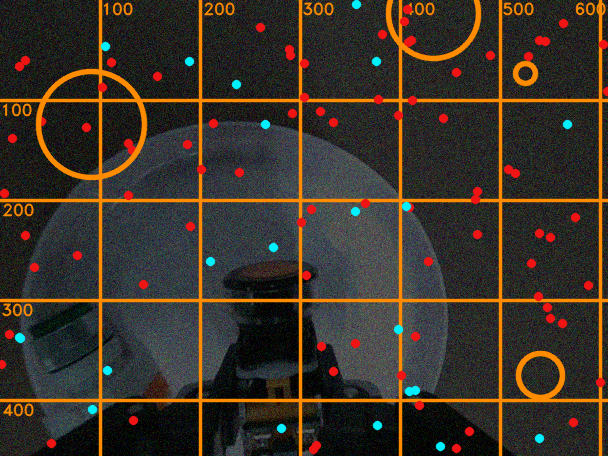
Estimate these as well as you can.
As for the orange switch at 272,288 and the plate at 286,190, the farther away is the plate.
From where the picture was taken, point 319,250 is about 17.2 centimetres away.
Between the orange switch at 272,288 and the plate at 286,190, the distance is 5.6 centimetres.
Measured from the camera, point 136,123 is 16.1 centimetres away.
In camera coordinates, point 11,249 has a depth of 16.5 centimetres.
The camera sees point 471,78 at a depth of 16.8 centimetres.
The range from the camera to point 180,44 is 15.7 centimetres.
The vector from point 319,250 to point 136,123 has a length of 10.0 centimetres.
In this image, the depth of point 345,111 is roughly 16.7 centimetres.
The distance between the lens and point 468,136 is 17.3 centimetres.
